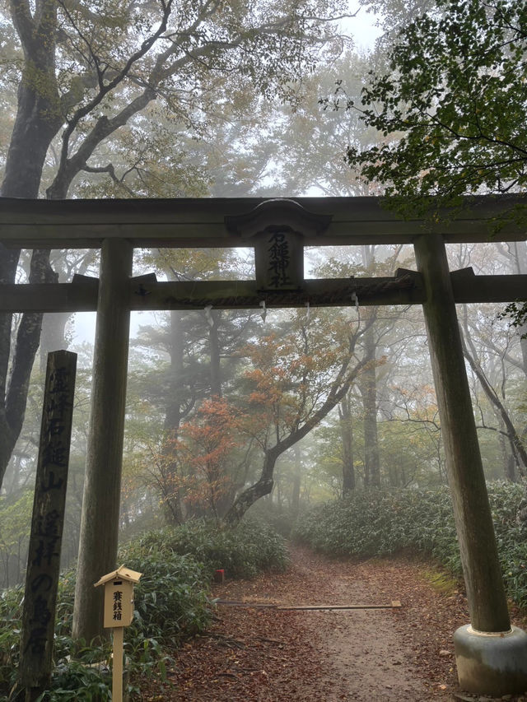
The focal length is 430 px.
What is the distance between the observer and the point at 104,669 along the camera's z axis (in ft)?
11.6

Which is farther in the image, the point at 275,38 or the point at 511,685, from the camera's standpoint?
the point at 275,38

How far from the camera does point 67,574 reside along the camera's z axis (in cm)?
615

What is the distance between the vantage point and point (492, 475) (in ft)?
56.6

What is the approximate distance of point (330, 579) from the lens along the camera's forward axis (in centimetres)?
958

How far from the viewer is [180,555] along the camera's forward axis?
28.5 ft

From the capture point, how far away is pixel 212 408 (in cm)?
1161

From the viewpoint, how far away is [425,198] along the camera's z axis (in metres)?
3.38

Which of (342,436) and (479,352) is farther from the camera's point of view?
(479,352)

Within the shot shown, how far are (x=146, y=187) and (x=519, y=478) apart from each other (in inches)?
569

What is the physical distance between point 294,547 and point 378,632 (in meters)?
8.96

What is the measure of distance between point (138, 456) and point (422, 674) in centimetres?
966

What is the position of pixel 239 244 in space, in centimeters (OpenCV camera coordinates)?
(-30, -132, 536)

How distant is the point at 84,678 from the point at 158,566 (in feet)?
9.72

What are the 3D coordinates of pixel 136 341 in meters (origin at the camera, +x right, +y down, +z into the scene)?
(-6.04, -0.43, 20.55)

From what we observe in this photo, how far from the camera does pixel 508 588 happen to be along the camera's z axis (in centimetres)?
595

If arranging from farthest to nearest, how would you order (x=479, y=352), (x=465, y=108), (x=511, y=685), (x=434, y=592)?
(x=479, y=352) → (x=434, y=592) → (x=511, y=685) → (x=465, y=108)

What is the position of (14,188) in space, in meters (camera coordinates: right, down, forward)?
(-4.44, -2.91, 7.72)

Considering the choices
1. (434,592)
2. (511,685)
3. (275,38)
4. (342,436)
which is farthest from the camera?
(342,436)

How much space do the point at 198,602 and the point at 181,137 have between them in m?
17.0

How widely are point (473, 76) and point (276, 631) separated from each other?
6488 mm

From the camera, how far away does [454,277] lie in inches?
199

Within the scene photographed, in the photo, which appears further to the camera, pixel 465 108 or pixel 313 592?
pixel 313 592
